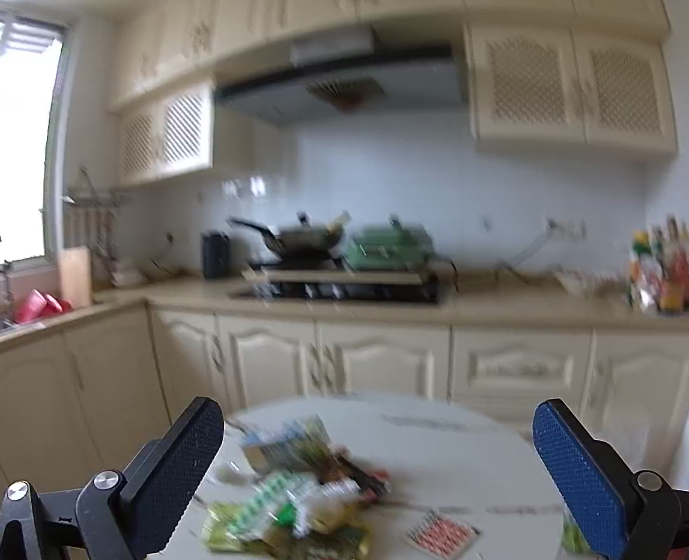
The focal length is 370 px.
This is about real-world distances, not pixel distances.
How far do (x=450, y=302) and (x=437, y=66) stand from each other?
75.1 centimetres

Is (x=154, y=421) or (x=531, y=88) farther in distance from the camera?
(x=154, y=421)

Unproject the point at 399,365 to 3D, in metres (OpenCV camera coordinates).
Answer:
(0.163, 0.253, 1.079)

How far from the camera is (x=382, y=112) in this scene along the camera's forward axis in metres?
1.55

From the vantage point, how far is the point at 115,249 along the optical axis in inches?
71.37

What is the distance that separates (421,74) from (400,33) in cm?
28.4

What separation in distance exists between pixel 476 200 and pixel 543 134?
46.9 centimetres

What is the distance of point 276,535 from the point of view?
34.1 cm

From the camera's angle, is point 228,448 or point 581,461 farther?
point 228,448

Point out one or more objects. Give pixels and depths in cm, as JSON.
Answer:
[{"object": "red-dotted packet", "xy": [443, 535], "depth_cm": 34.4}]

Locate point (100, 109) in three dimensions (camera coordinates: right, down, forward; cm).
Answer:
(-141.3, -97.3, 161.6)

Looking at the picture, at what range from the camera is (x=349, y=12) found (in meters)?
1.11

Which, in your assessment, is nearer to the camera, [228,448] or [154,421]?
[228,448]

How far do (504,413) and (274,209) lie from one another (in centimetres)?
138.7

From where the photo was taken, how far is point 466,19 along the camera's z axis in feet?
3.37

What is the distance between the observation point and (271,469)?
1.588 feet

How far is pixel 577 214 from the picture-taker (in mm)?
1330

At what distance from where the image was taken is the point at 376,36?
1.20 metres
